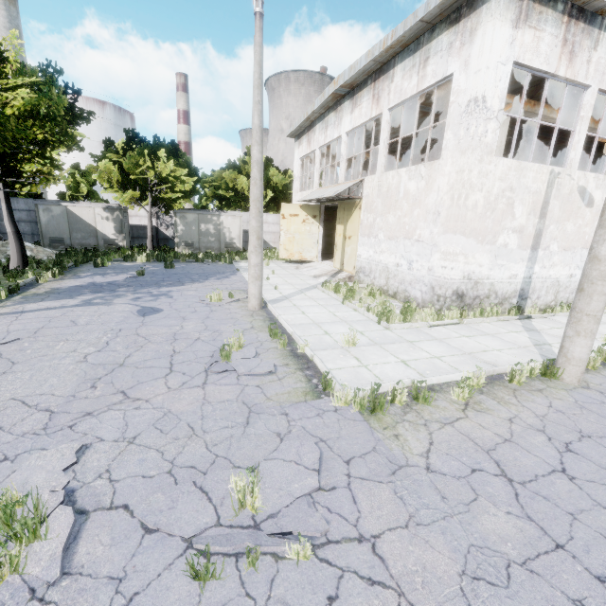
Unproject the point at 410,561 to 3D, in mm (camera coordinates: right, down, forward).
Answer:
(1001, 2412, 2822)

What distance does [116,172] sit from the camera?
20688 mm

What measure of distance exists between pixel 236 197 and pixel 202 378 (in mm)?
26272

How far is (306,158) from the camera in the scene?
2561cm

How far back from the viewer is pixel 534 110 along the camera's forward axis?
13297 mm

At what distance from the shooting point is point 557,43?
9.40m

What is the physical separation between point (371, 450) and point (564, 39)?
1360cm

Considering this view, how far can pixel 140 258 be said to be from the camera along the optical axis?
1956 cm

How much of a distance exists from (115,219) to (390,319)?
75.0 ft

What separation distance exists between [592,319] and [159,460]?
8.08m

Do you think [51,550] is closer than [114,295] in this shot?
Yes

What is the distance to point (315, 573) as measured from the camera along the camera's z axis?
2689 mm

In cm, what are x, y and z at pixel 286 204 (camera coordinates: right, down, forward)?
(-116, -687, 2123)

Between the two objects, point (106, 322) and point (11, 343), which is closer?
point (11, 343)

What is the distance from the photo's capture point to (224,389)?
5504 mm

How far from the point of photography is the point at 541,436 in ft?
15.4

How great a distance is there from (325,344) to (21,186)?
3316cm

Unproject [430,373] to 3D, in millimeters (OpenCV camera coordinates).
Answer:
(2755, 1526, 6555)

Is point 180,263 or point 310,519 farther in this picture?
point 180,263

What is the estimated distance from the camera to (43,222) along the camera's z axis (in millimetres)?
21688

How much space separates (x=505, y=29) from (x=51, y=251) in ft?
82.6

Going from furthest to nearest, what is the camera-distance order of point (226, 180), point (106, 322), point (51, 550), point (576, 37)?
point (226, 180)
point (576, 37)
point (106, 322)
point (51, 550)

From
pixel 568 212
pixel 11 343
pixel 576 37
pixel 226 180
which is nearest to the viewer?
pixel 11 343
